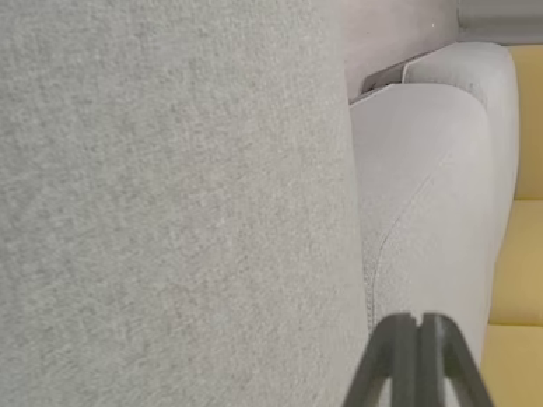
Q1. Let me check the distance from point 274,200 to point 314,381. (Unit: inches) Tell me briefly.
A1. Roughly 3.5 inches.

Q2. I'm trying to figure out if point 314,381 or point 214,304 is closer to the camera. Which? Answer in a sentence.
A2. Point 214,304 is closer to the camera.

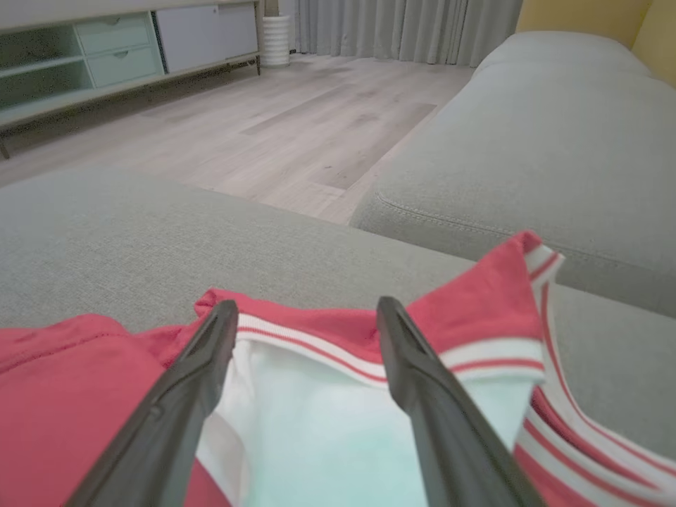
Q3. Let me check the distance from point 143,33 to point 322,100. (Unit: inches) Tell me briefly.
A3. Roughly 41.0 inches.

Q4. I'm trying to figure out if point 576,110 or point 81,176 is closer to the camera. Which? Answer in a sentence.
A4. Point 81,176 is closer to the camera.

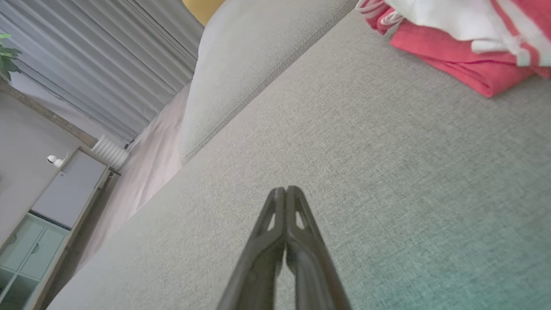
Q5. Let me check the distance from point 187,57 to point 197,158. (Unit: inches) Tell me briefly.
A5. Roughly 135.8 inches.

Q6. I'm trying to figure out if point 187,57 or point 168,195 is closer to the camera. Which? Answer in a sentence.
A6. Point 168,195 is closer to the camera.

